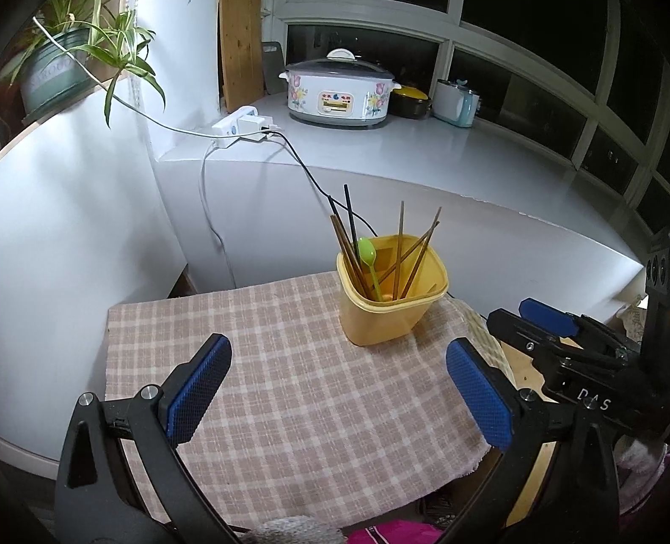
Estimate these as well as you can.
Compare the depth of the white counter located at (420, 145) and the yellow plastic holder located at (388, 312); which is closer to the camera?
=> The yellow plastic holder.
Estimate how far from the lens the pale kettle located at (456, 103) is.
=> 66.7 cm.
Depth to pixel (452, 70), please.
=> 74.2 cm.
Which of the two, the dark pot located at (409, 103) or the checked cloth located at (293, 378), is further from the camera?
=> The dark pot.
